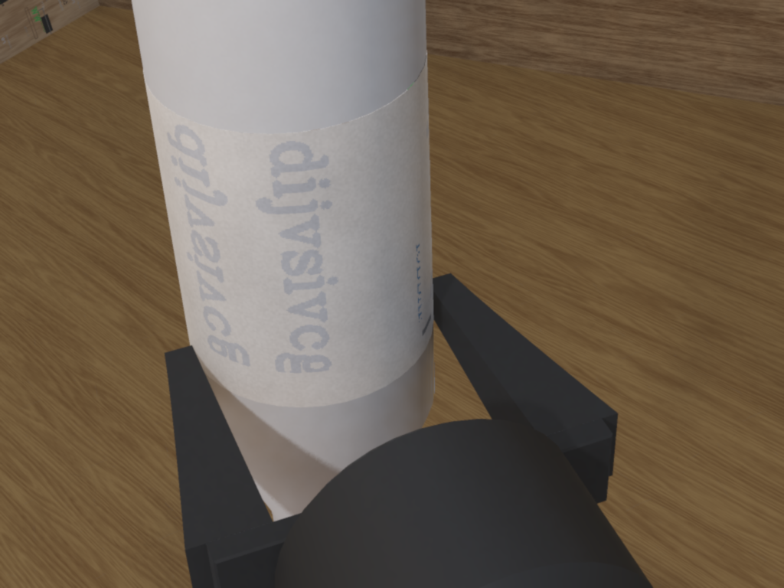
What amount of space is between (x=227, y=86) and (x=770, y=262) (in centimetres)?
195.1

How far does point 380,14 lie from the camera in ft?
0.904

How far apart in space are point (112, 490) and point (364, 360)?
1726 mm

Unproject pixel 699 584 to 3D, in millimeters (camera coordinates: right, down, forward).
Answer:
(352, 333, 1647)

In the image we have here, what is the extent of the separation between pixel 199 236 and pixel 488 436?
3.07 inches

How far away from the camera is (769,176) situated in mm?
2332

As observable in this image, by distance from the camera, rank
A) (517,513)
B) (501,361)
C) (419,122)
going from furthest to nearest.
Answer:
(501,361), (419,122), (517,513)

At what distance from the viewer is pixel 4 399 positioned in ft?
7.297

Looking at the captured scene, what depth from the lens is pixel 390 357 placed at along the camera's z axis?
0.331 metres

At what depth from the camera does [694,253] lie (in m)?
2.194

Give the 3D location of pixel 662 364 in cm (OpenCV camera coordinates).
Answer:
(37.4, 9.7, 198.9)

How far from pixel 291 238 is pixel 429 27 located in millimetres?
2678

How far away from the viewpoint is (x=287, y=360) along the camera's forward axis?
0.322 m

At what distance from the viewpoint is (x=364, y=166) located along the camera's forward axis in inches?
11.57

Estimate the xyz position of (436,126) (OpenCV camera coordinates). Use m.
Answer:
(0.084, -0.313, 2.694)

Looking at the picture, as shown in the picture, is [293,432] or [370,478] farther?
[293,432]

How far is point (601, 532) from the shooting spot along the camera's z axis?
26.8cm

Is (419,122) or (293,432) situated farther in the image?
(293,432)

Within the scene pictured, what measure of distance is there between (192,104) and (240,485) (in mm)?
80

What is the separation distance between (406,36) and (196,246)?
0.217ft

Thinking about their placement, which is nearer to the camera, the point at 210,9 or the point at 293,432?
the point at 210,9

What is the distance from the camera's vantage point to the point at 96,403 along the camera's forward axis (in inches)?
85.39

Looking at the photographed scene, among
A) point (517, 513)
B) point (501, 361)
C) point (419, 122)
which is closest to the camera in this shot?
point (517, 513)
